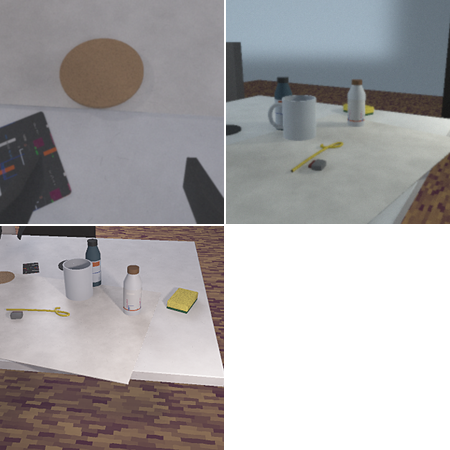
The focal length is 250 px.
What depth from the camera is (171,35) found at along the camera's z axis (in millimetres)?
285

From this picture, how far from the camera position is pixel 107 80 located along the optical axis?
0.26 m

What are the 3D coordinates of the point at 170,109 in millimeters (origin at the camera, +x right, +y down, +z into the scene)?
(56, -2, 240)

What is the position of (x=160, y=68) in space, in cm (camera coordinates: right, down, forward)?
(5.1, -4.6, 26.4)

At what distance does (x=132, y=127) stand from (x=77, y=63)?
0.299 ft

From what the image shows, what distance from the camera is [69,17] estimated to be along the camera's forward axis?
30.7 cm

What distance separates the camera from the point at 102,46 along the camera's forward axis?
0.908 feet

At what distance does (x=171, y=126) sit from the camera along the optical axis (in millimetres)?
234

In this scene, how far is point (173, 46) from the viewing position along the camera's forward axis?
27.7 cm

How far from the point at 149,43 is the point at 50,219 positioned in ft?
0.66

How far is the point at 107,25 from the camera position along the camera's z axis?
0.30 m

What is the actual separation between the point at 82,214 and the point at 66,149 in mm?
57

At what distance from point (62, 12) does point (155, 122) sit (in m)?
0.18

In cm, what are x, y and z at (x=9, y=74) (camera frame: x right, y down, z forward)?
(-10.7, -3.9, 27.1)

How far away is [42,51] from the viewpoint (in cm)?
28.4

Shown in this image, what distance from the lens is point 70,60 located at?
0.27m

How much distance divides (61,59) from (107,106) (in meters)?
0.08
